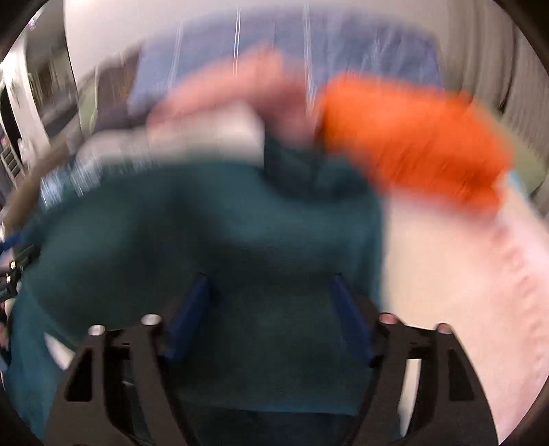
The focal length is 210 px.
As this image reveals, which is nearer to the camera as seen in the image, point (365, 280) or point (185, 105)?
point (365, 280)

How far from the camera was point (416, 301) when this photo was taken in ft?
0.393

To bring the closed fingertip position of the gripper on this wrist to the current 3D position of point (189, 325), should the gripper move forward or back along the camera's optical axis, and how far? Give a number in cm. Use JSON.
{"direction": "back", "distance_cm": 5.0}

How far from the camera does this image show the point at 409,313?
0.116 metres

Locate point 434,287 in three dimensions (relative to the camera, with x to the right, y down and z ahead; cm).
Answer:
(12.7, 5.1, 12.3)

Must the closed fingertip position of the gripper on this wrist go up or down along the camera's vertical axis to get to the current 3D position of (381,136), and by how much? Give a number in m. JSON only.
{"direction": "up", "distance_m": 0.111}

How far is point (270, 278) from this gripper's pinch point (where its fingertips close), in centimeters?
0.8

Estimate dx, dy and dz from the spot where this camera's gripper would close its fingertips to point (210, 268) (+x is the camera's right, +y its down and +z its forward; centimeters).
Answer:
(-3.9, -0.8, -0.3)

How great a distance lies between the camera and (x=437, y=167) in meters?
0.145

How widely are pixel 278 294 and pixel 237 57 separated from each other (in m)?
0.937

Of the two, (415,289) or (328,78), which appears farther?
(328,78)

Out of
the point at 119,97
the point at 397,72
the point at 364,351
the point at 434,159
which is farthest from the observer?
the point at 119,97

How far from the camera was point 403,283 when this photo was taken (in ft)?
0.429

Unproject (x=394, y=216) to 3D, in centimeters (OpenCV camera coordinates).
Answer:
(11.2, -0.5, 16.8)

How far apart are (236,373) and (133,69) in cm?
130.7

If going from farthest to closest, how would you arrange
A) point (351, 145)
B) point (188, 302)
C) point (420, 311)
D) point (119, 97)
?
point (119, 97) → point (351, 145) → point (420, 311) → point (188, 302)

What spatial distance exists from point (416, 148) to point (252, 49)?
869 mm

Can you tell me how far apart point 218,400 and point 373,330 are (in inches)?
3.24

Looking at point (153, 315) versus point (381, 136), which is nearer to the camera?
point (153, 315)

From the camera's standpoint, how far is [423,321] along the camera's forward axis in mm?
109

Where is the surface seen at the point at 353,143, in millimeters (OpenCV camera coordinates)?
(78, -75, 179)

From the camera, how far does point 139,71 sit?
708 mm

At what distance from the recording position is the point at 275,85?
0.190 meters

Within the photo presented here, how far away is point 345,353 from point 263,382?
0.148 ft

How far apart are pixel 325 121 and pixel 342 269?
0.578ft

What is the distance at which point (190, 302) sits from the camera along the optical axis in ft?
0.289

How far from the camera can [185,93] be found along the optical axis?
0.199m
